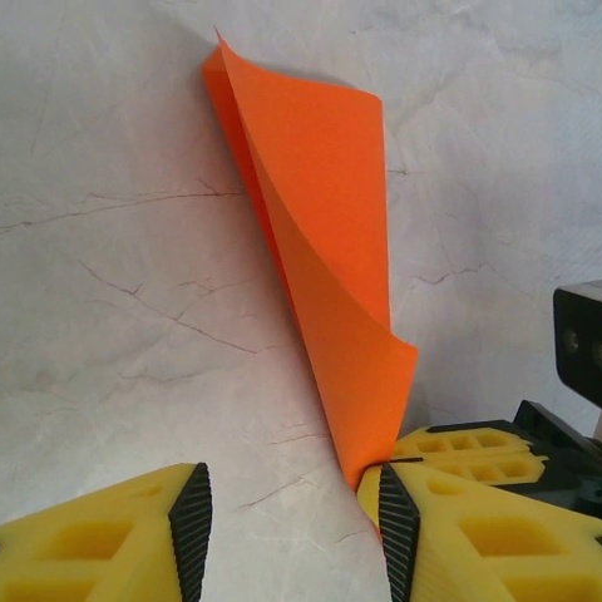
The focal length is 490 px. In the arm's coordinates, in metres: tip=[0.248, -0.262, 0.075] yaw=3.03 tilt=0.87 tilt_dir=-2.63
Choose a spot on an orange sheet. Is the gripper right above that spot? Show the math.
Orange sheet: at (306, 138)
Going straight down, the gripper lands at: (146, 433)
Gap right in the image ≈ 0.055 m
Gap up in the image ≈ 0.091 m
Image right, in the arm's axes = (cos(yaw), sin(yaw)) = (cos(3.03), sin(3.03)) = (-0.994, 0.111)
Image up, in the arm's axes = (-sin(yaw), cos(yaw)) = (-0.111, -0.994)
Move = gap right × image right + gap up × image up = 0.055 × (-0.994, 0.111) + 0.091 × (-0.111, -0.994) = (-0.065, -0.084) m
Target = tip + move = (0.248, -0.262) + (-0.065, -0.084) = (0.183, -0.346) m
Length of the move = √((-0.065)² + (-0.084)²) = 0.106 m
Lined up (within 0.02 m)? 0.106 ≥ 0.02, so no
